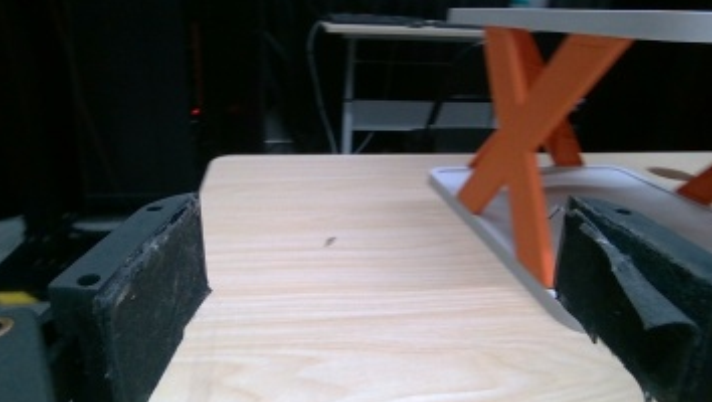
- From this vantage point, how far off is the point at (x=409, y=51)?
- It's 84.8 inches away.
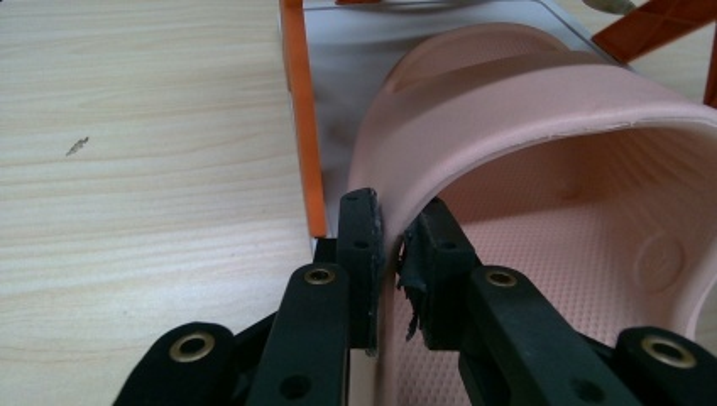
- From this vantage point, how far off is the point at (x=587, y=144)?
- It's 6.7 inches away.
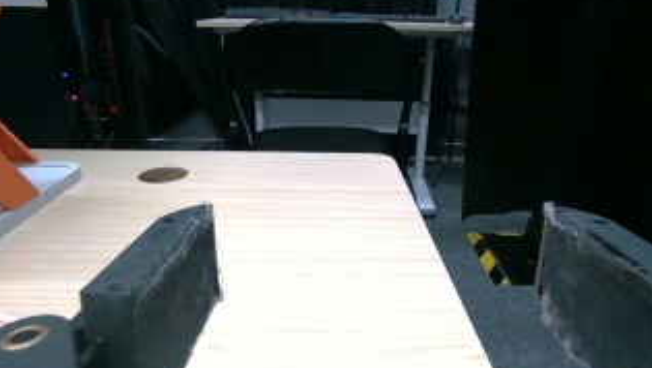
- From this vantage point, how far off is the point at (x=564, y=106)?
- It's 47.1 inches away.
